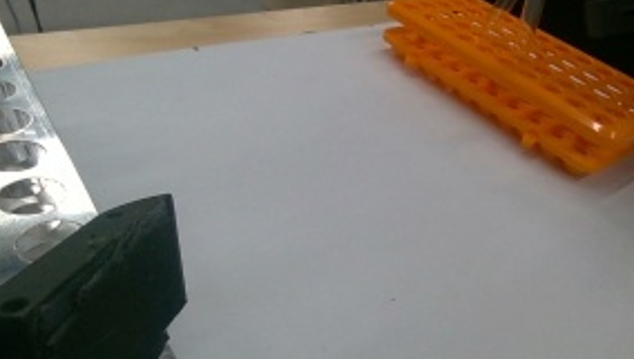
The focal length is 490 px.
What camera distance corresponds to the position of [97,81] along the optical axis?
0.362 m

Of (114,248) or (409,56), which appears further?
(409,56)

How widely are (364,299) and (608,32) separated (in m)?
0.251

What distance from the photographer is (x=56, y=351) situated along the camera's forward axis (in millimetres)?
60

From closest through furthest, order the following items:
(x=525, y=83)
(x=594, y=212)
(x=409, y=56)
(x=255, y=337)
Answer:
(x=255, y=337)
(x=594, y=212)
(x=525, y=83)
(x=409, y=56)

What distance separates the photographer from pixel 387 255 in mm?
265

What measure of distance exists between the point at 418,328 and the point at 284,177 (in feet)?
0.421

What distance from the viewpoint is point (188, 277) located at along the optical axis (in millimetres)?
236

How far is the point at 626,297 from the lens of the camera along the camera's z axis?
260mm

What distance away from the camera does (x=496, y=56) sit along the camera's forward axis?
0.388 m

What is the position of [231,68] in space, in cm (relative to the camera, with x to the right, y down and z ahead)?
(-6.8, -9.0, 40.7)

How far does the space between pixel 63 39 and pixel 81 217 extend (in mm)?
346

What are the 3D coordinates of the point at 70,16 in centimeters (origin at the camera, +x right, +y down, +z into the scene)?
(-88.8, -59.0, 188.7)

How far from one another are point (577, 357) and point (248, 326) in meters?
0.161

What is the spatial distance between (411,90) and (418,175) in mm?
124

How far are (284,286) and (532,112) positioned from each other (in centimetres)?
25.3

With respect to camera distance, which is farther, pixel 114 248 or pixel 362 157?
pixel 362 157

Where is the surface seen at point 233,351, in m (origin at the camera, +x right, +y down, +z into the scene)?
(-0.035, 0.074, 0.208)

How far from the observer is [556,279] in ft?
0.871

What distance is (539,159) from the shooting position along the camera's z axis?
0.365 meters

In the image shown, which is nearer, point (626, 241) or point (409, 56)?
point (626, 241)

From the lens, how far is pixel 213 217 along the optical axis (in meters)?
0.271

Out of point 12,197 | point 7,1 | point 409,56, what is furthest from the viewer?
point 7,1
